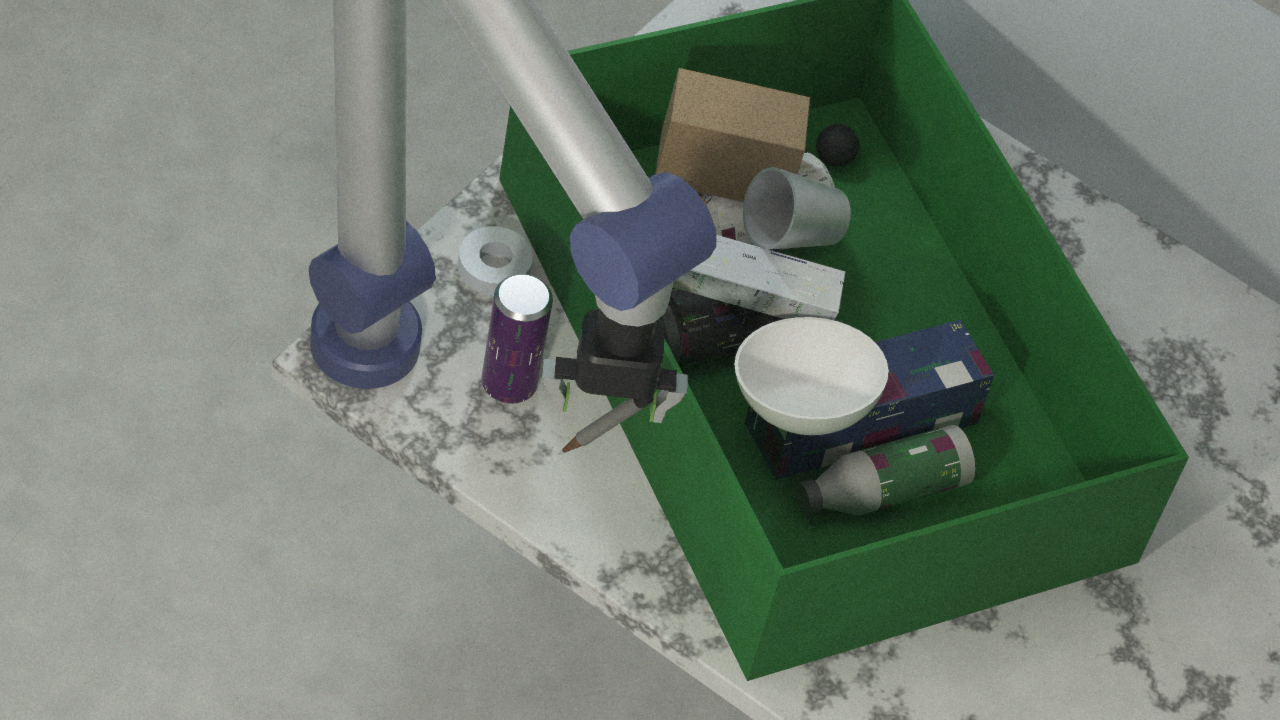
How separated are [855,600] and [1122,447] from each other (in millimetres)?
315

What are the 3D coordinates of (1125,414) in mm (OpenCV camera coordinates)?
(438, 49, 2737)

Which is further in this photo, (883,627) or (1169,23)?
(1169,23)

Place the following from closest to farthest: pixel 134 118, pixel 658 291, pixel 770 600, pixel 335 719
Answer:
pixel 658 291 → pixel 770 600 → pixel 335 719 → pixel 134 118

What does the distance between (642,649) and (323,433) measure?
46.4cm

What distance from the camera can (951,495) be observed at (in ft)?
9.22

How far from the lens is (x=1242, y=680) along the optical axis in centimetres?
273.2

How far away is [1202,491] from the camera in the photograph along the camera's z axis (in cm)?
285.5

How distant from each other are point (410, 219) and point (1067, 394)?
119.6 cm

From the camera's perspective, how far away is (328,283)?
2.72 metres

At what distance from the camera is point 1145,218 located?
3050mm

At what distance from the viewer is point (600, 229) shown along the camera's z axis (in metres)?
2.32

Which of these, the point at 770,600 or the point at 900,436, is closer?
the point at 770,600

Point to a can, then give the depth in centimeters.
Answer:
(516, 338), 272.5 centimeters

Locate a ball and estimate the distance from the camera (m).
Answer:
(837,145), 3.004 m

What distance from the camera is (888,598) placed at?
2.64 m

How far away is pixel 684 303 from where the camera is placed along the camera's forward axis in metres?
2.81

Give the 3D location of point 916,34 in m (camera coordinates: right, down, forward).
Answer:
(0.268, -0.316, 2.943)

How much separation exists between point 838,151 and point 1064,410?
14.22 inches
